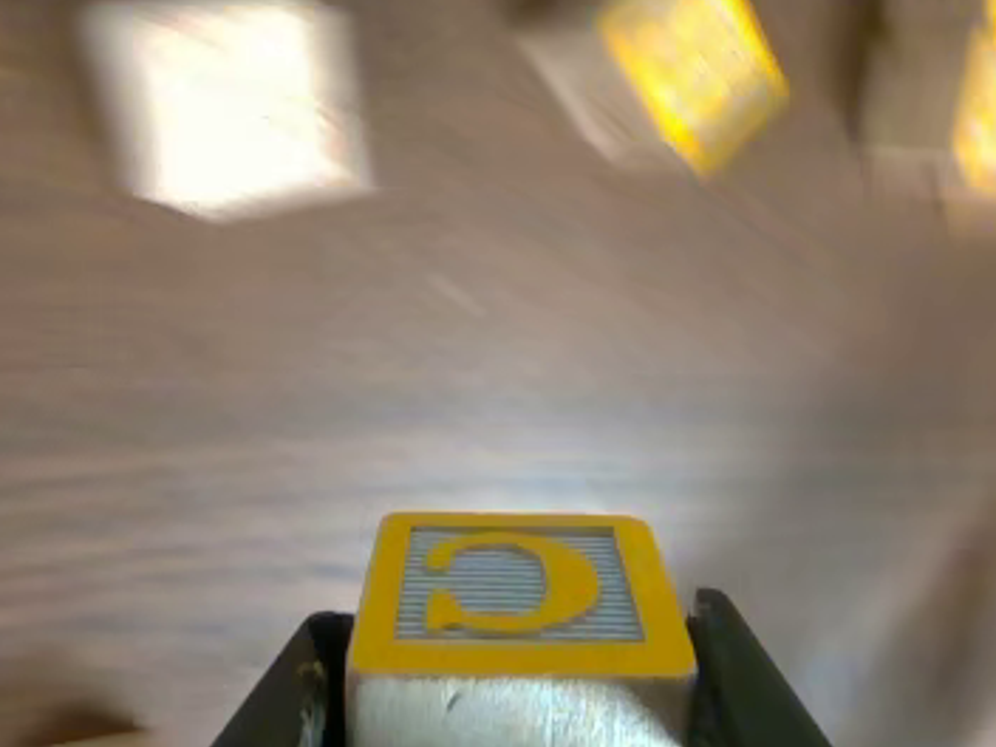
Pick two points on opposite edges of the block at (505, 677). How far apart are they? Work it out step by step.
True span ≈ 2.8 cm
Edge pixels: (349, 677), (694, 677)
Span in pixels = 694 - 349 = 345 px
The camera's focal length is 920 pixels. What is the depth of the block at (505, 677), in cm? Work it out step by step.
Depth = focal length × true span / span in pixels = 920 × 2.8 / 345 = 7.5 cm
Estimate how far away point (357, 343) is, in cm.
19.4
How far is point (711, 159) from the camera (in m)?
0.229
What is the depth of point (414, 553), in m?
0.090
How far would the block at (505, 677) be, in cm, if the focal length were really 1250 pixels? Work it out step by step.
Depth = focal length × true span / span in pixels = 1250 × 2.8 / 345 = 10.1 cm
